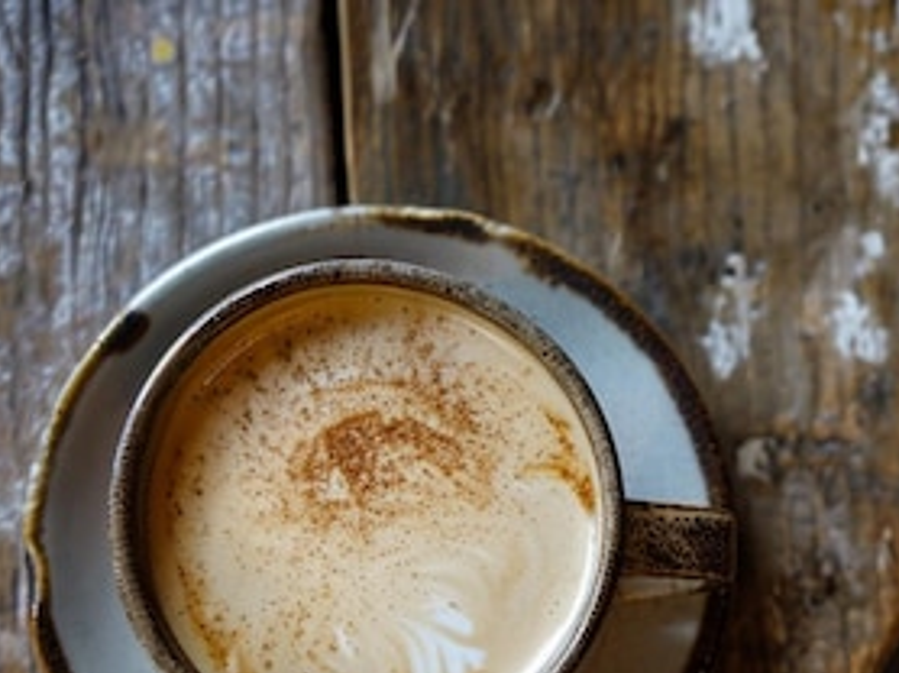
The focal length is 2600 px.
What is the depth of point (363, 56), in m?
0.565
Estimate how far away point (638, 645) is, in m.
0.527
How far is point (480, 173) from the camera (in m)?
0.561
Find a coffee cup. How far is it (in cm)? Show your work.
Pixel: (376, 519)
Edge pixels: (111, 480), (732, 564)
Size in pixels = √((732 - 111)² + (564 - 480)²) = 627 px
Real size ≈ 12.4 cm
Distance from the camera = focal length · real size / size in pixels = 2600 · 12.4 / 627 = 51.4 cm
